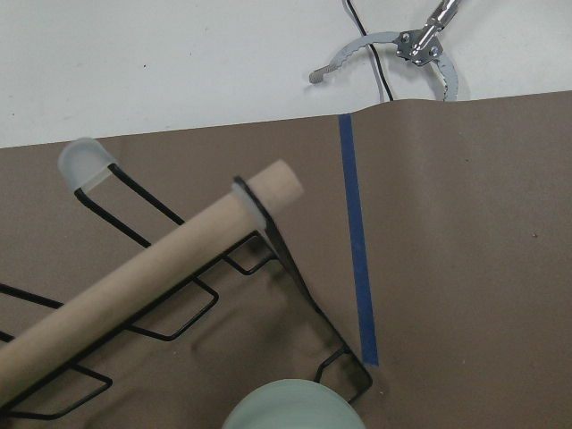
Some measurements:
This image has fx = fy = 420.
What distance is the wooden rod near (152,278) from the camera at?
11.6 cm

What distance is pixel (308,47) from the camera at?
51.0 cm

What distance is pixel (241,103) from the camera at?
49.2 cm

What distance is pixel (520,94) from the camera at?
44.9 cm

